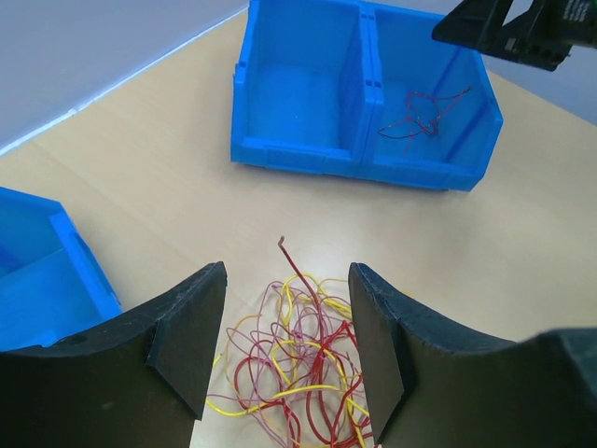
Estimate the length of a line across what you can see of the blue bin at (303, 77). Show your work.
True span: about 15.2 cm
Edge pixels: (234, 82), (374, 89)
Apparent span = sqrt((374 - 234)^2 + (89 - 82)^2) = 140 px
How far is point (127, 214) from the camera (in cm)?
40.8
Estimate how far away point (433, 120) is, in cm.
55.2
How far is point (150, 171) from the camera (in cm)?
44.1
